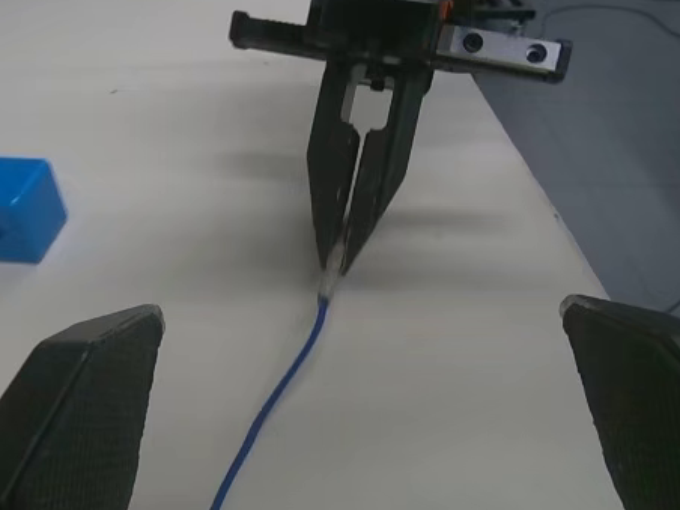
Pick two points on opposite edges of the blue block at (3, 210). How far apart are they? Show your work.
Actual size ≈ 3.8 cm
Edge pixels: (2, 260), (6, 159)
Apparent size = √((6 - 2)² + (260 - 159)²) = 101 px
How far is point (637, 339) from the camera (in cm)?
7.8
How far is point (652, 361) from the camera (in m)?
0.075
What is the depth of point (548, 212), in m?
0.245
